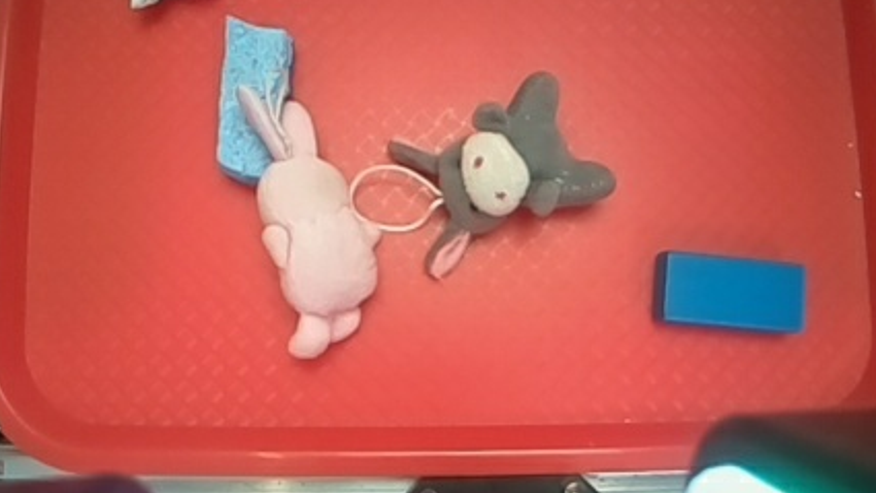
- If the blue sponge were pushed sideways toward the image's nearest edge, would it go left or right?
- Left
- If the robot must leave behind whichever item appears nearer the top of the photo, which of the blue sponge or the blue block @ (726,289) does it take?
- The blue block
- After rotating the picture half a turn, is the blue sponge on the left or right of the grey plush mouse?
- Right
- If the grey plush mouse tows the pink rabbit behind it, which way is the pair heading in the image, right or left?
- Right
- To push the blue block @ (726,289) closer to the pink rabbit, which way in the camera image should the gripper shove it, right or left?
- Left
